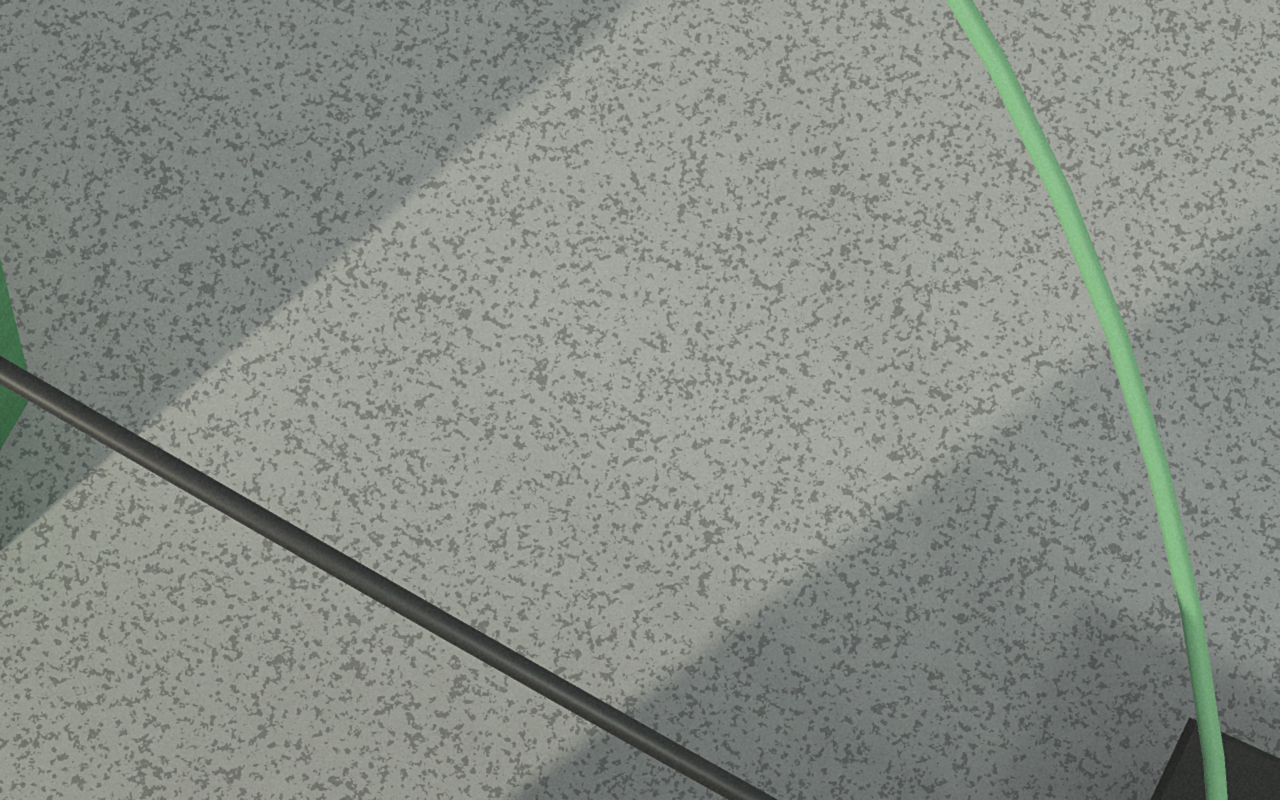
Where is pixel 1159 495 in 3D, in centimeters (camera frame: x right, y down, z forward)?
(9.6, 1.8, 90.5)

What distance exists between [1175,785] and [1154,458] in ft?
0.358

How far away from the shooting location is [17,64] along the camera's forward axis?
1092mm

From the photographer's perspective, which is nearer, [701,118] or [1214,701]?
[1214,701]

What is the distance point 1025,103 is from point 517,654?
13.1 centimetres

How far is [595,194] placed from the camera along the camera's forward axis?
1.081m

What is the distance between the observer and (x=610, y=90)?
1.091 meters

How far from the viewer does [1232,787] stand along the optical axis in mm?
986

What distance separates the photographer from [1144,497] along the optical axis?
1054 mm

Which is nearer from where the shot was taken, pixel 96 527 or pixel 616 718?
pixel 616 718

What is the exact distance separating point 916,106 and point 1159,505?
0.676 feet

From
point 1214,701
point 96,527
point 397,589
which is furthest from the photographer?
point 96,527

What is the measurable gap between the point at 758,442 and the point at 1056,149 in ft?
0.319

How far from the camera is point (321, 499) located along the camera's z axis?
1051 millimetres

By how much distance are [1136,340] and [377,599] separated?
0.935 ft

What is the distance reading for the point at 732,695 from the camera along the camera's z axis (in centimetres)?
103.4

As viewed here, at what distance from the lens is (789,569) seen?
1046mm

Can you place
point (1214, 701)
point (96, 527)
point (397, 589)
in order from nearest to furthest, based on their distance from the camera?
point (397, 589) < point (1214, 701) < point (96, 527)

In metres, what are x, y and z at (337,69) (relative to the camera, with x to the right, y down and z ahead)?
(-0.067, -0.073, 1.092)

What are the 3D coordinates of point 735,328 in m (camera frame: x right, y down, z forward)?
(0.021, -0.016, 1.068)

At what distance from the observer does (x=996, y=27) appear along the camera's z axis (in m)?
1.099

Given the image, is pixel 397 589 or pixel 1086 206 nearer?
pixel 397 589
